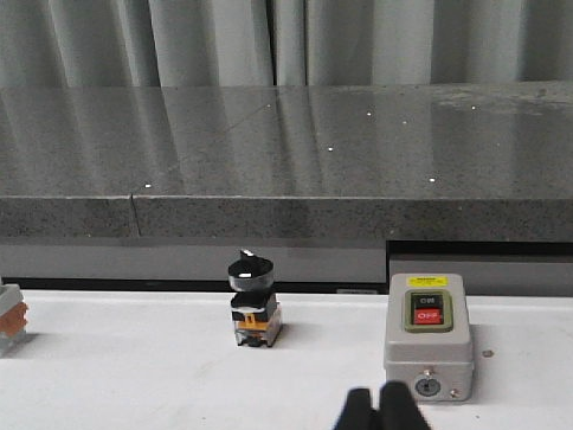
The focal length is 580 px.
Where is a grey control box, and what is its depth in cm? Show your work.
Location: (427, 338)
Edge pixels: (386, 337), (470, 337)
Apparent span = 470 - 386 = 84 px
Actual span ≈ 5.5 cm
Depth = focal length × actual span / apparent span = 580 × 5.5 / 84 = 38.0 cm
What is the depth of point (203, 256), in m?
0.544
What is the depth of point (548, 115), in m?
0.770
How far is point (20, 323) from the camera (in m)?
0.467
